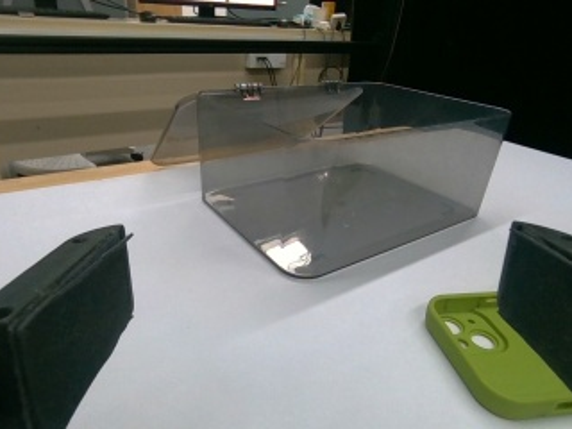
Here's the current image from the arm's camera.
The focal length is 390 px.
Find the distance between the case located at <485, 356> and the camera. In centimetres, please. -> roughly 20.7 cm
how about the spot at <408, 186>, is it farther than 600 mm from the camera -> no
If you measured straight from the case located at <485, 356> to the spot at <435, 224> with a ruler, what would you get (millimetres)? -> roughly 138 mm
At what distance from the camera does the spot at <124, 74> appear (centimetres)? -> roughly 129.7 cm
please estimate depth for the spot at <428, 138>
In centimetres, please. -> roughly 26.9 cm
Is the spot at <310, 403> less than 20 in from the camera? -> yes
